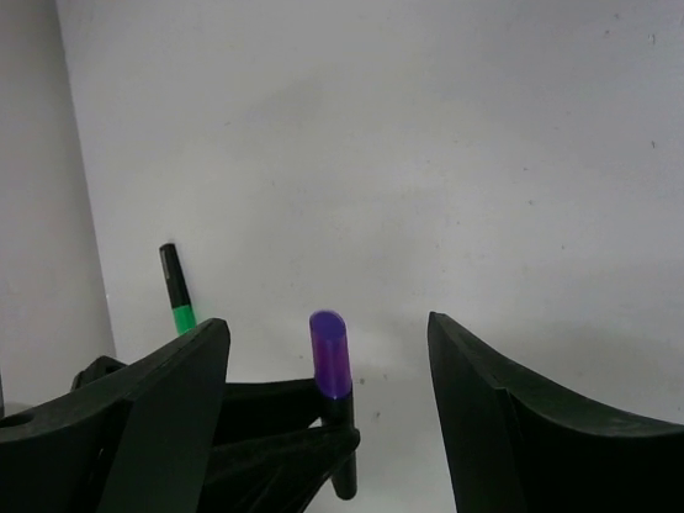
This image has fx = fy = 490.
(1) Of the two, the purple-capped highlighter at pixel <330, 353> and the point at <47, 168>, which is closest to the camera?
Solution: The purple-capped highlighter at pixel <330, 353>, by the look of it.
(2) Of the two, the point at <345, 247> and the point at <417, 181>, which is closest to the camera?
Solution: The point at <417, 181>, by the look of it.
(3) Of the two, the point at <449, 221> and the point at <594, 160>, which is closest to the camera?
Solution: The point at <594, 160>, by the look of it.
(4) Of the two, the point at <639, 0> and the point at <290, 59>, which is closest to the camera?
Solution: The point at <639, 0>, by the look of it.
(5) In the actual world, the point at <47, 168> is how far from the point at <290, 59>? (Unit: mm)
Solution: Around 546 mm, point to point.
